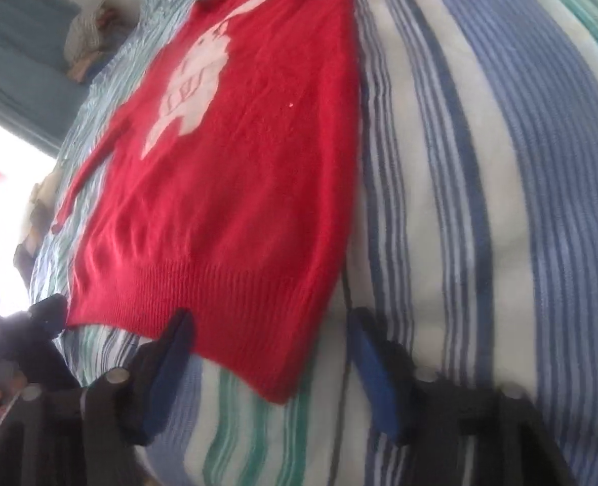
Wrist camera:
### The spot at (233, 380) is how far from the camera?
Roughly 12.9cm.

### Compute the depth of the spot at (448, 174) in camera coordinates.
Roughly 9.8cm.

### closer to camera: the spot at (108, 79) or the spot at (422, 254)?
Should be the spot at (422, 254).

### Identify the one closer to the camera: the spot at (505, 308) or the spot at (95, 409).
Closer: the spot at (95, 409)

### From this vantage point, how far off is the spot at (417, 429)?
I'd estimate 5.9cm.

